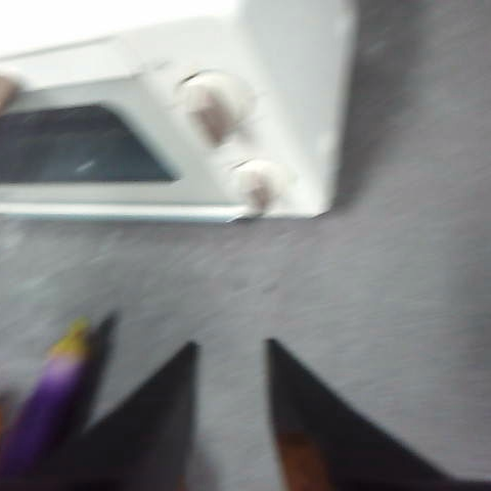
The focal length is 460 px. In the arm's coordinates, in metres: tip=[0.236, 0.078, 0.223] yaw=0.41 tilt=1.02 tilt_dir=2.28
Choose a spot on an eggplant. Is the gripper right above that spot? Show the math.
Eggplant: pixel (51, 400)
Spot straight below the gripper: (373, 462)
Offset right in the image ≈ -0.214 m
Offset up in the image ≈ 0.047 m
Image right, in the arm's axes = (cos(yaw), sin(yaw)) = (cos(0.41), sin(0.41)) = (0.917, 0.399)
Image up, in the arm's axes = (-sin(yaw), cos(yaw)) = (-0.399, 0.917)
Move = offset right * image right + offset up * image up = -0.214 * (0.917, 0.399) + 0.047 * (-0.399, 0.917) = (-0.215, -0.042) m
Target = tip + move = (0.236, 0.078) + (-0.215, -0.042) = (0.021, 0.036) m
Distance to move = sqrt((-0.215)^2 + (-0.042)^2) = 0.219 m
Lined up (within 0.02 m)? 0.219 >= 0.02, so no
